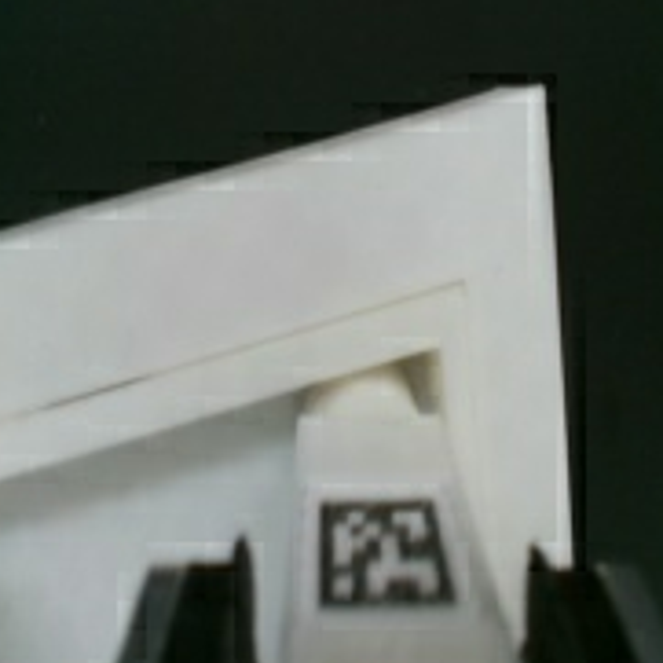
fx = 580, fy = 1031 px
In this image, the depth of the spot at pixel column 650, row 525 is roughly 16.7 centimetres.
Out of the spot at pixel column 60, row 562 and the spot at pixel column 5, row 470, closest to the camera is the spot at pixel column 5, row 470.
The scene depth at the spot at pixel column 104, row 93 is 14.5 centimetres.
